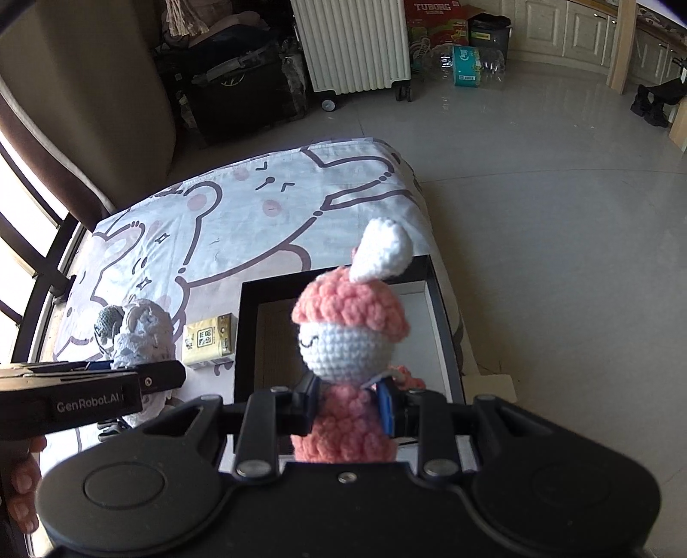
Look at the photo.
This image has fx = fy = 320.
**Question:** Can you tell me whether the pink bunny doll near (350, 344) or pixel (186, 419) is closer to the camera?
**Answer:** Pixel (186, 419).

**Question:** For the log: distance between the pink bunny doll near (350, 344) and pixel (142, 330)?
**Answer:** About 145 mm.

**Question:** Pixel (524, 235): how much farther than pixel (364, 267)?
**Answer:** About 479 mm.

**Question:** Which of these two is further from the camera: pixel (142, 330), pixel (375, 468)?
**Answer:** Pixel (142, 330).

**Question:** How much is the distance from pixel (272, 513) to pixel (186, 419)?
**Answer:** About 43 mm.

